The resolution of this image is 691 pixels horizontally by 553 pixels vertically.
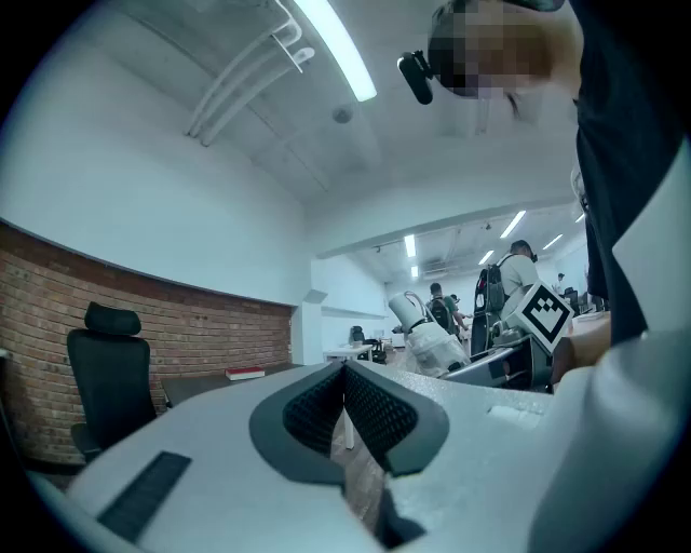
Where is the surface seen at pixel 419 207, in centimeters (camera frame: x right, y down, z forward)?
(89.4, -82.1, 175.3)

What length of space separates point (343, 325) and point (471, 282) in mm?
4908

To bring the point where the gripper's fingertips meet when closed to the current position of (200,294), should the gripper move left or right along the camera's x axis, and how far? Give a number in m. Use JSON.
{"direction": "left", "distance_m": 1.234}

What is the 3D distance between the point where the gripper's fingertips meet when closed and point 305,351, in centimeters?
203.8

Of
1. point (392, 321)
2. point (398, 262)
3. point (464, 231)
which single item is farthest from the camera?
point (392, 321)

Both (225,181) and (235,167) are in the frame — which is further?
(235,167)

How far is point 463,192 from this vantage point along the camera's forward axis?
153.2cm

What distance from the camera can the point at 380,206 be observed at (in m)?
1.987

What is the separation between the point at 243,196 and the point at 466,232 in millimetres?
5005

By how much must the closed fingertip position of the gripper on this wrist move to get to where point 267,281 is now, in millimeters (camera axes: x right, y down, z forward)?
(-846, -5, 1574)

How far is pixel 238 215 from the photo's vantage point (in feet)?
4.785

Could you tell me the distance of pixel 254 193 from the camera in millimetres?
1687

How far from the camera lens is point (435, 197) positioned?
5.510 feet

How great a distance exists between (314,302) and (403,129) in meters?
2.670

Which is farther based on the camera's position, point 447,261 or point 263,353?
point 447,261

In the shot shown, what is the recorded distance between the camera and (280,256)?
1.923 meters

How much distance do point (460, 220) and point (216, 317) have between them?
2.729 meters

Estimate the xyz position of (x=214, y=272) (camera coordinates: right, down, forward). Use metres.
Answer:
(-1.095, -0.036, 1.168)

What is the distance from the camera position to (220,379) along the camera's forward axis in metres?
0.884

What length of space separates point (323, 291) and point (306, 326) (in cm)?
53.8

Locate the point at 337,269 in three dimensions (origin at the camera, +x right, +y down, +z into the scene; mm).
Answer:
(-136, -151, 3281)

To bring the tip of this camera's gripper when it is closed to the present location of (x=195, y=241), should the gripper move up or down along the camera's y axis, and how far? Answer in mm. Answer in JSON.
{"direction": "up", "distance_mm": 344}

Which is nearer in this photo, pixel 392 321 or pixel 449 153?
pixel 449 153

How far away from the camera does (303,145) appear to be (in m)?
1.780

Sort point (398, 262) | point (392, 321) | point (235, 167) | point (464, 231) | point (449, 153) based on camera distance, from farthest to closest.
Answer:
point (392, 321), point (398, 262), point (464, 231), point (449, 153), point (235, 167)

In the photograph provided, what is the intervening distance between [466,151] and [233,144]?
299.3 cm

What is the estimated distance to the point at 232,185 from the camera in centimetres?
141.4
